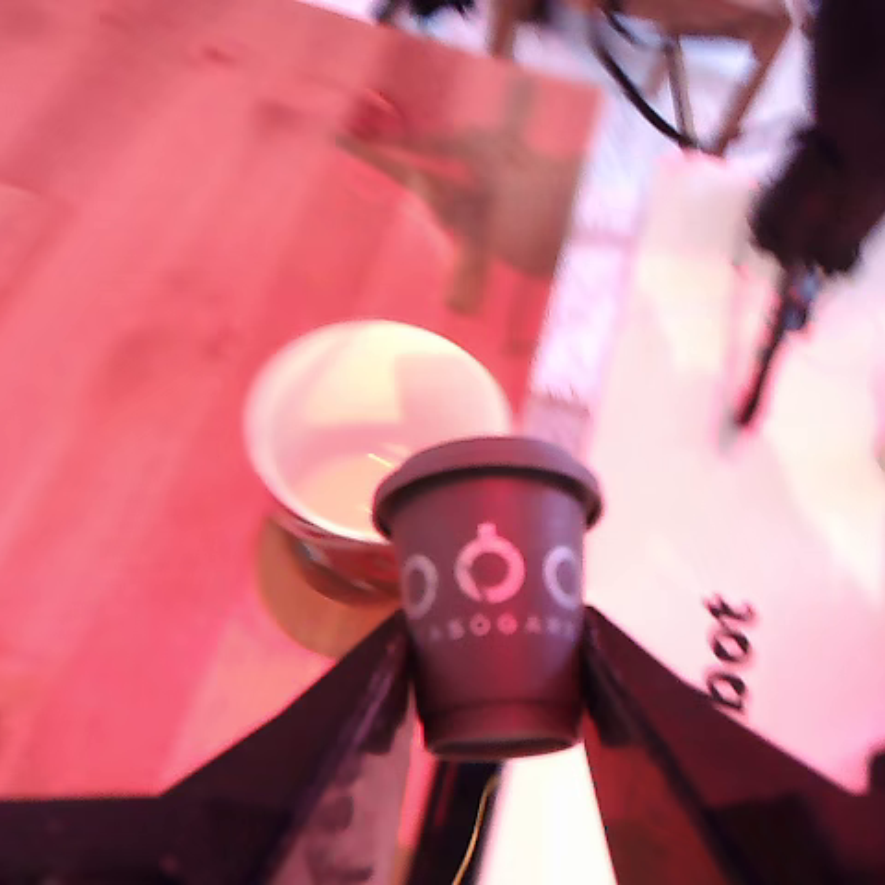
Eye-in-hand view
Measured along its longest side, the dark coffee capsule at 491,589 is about 4 cm.
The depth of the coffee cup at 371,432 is 32 cm.
